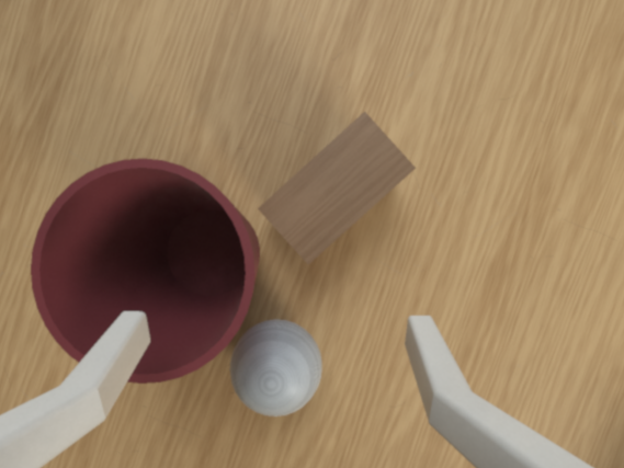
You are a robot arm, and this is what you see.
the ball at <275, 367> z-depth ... 17.4 cm
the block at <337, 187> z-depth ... 17.1 cm
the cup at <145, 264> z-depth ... 19.2 cm
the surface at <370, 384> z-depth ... 21.6 cm
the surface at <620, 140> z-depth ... 21.0 cm
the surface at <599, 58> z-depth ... 20.9 cm
